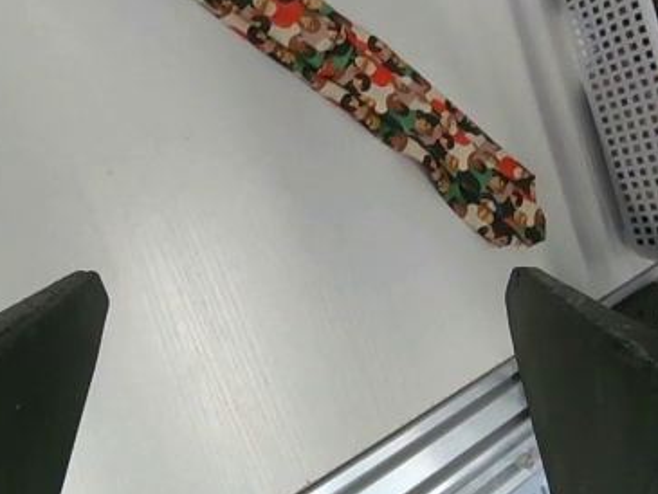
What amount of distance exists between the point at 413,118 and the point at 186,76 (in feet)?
0.570

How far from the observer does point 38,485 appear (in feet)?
0.381

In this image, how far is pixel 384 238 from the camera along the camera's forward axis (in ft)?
1.692

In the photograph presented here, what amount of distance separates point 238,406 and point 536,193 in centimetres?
29.9

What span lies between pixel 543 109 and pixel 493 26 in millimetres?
86

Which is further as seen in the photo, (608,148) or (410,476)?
(608,148)

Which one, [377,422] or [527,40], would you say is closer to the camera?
[377,422]

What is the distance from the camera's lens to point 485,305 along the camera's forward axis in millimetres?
561

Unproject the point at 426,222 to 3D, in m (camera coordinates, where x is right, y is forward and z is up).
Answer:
(0.074, 0.538, 0.019)

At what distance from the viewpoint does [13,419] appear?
105mm

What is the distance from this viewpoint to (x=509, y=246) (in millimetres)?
577

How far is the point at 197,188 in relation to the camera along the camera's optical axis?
1.454 feet

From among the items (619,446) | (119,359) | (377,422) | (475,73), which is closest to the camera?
(619,446)

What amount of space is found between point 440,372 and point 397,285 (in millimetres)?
73

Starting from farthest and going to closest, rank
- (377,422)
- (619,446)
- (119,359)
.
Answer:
1. (377,422)
2. (119,359)
3. (619,446)

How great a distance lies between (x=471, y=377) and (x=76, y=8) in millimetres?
380

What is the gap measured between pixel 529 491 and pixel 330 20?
0.388m

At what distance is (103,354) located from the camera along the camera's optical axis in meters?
0.404

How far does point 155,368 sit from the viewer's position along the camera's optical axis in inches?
16.50

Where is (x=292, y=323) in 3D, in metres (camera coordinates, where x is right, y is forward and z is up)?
(-0.024, 0.470, -0.050)

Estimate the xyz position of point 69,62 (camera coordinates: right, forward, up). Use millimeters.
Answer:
(-154, 408, 109)

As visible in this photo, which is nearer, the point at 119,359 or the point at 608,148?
the point at 119,359

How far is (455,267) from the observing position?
1.801 ft
